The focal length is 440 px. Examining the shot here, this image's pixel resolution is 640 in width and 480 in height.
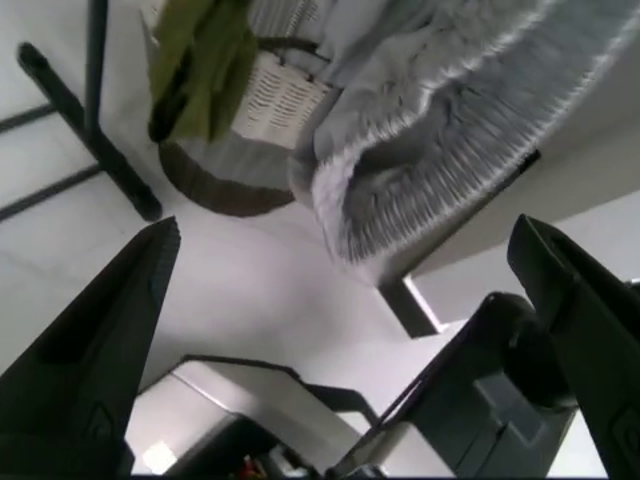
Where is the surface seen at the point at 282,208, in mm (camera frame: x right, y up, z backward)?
(-87, 72, -993)

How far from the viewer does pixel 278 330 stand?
893mm

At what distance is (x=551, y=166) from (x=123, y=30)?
109.8 centimetres

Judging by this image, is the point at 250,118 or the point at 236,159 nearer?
the point at 250,118

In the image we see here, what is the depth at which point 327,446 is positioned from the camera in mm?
605

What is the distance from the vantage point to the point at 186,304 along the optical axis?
82.0 cm

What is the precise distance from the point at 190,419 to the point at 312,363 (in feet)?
1.329

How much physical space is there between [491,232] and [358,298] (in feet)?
1.079

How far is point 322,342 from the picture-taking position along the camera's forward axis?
0.935m

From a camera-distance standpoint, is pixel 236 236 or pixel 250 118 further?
pixel 236 236

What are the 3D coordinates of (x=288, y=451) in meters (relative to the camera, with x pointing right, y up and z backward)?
(-0.043, -0.288, -0.584)

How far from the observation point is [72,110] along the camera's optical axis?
0.809 meters

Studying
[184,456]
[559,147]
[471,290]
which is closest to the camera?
[184,456]

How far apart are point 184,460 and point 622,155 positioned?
86.5cm

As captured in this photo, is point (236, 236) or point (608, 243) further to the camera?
point (236, 236)

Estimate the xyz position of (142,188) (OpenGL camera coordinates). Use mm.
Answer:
(-340, 98, -816)

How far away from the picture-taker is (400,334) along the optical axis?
1.038 metres

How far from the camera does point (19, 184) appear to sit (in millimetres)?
747

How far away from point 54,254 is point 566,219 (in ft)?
2.728

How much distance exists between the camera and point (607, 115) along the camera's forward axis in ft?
3.922

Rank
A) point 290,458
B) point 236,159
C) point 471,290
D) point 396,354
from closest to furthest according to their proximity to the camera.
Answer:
point 290,458 < point 236,159 < point 471,290 < point 396,354

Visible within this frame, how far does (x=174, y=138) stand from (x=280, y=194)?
30.7 cm

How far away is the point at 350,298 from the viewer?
3.298 feet
